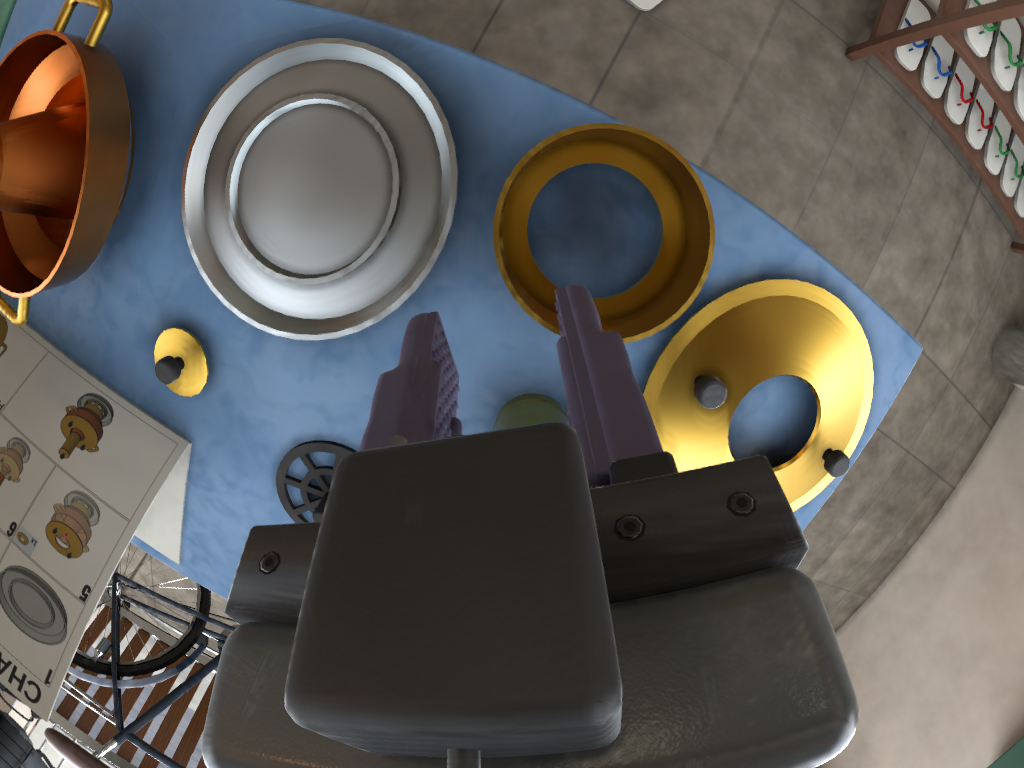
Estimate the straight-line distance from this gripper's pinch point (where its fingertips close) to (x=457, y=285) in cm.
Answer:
17.7

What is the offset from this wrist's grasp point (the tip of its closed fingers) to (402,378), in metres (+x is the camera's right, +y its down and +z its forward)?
(-0.026, 0.015, -0.034)

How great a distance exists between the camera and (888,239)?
102.4cm

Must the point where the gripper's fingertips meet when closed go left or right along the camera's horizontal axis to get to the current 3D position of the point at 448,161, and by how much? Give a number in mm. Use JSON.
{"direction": "left", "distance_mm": 37}

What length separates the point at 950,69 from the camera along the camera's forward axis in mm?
684

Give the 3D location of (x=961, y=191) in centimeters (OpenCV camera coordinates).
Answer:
(141.3, -60.5, 94.1)

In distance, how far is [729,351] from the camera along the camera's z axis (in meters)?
0.320

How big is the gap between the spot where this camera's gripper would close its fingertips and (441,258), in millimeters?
179

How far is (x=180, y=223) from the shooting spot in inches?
11.98

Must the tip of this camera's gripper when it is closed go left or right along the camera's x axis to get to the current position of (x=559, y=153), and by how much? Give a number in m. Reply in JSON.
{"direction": "right", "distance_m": 0.031}

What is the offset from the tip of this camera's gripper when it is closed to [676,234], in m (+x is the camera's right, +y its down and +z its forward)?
(0.104, -0.076, 0.117)

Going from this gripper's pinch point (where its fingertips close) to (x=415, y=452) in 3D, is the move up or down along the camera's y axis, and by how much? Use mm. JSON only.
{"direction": "down", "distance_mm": 25}

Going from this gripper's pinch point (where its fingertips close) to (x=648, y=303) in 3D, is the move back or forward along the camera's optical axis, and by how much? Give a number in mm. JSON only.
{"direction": "forward", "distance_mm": 133}

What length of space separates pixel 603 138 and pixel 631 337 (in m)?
0.119

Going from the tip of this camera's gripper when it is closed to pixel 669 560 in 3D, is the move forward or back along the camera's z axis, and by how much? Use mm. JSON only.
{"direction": "back", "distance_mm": 96}

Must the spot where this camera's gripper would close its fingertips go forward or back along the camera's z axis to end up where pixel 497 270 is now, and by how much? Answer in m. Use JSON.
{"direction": "forward", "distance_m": 0.162}

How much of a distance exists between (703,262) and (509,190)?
0.114 m

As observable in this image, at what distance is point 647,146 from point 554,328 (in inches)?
4.57

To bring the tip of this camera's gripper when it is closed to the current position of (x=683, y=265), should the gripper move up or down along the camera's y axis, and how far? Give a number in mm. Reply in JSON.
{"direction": "up", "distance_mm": 56}

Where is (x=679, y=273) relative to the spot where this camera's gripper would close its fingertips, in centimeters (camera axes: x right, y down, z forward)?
(10.5, -5.2, 11.9)
